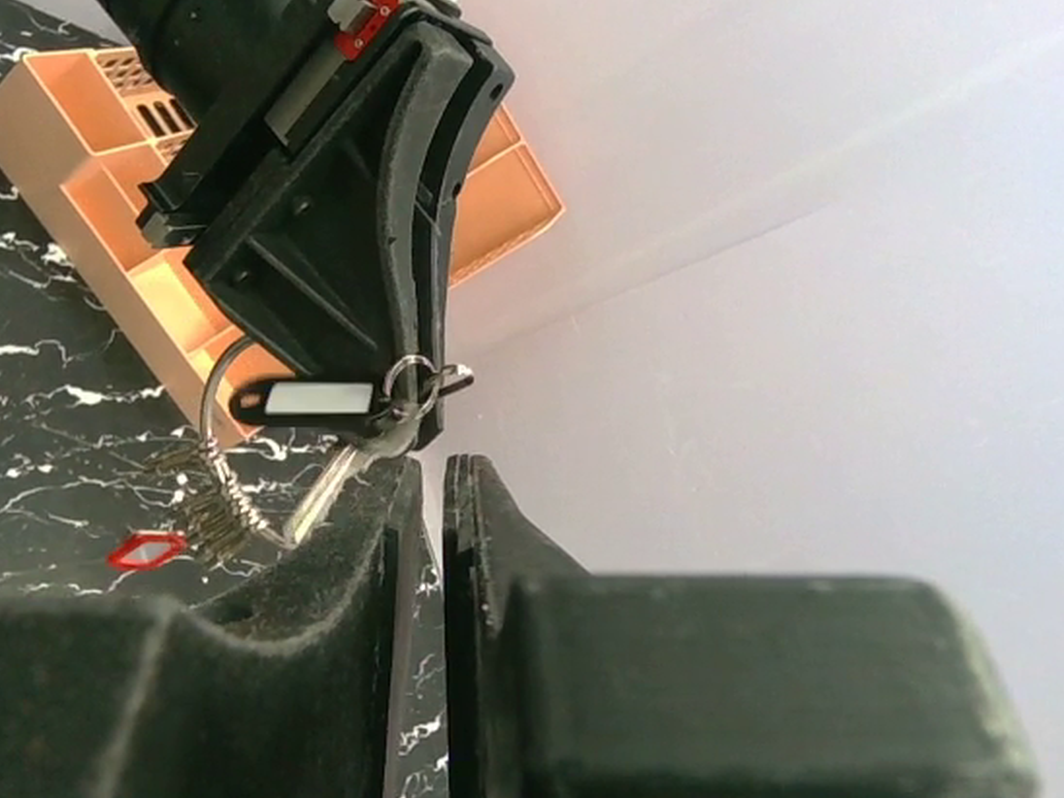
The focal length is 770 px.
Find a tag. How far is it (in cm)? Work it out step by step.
Location: (303, 402)
Edges: (230, 402), (383, 407)
Apparent size = √((383 − 230)² + (407 − 402)²) = 153 px
Real size ≈ 5.0 cm
Depth = focal length × real size ÷ apparent size = 770 × 5.0 ÷ 153 = 25.2 cm
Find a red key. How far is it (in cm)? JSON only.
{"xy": [148, 550], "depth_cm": 57.1}
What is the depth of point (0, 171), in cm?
59.6
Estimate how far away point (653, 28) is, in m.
0.765
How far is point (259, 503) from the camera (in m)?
0.672
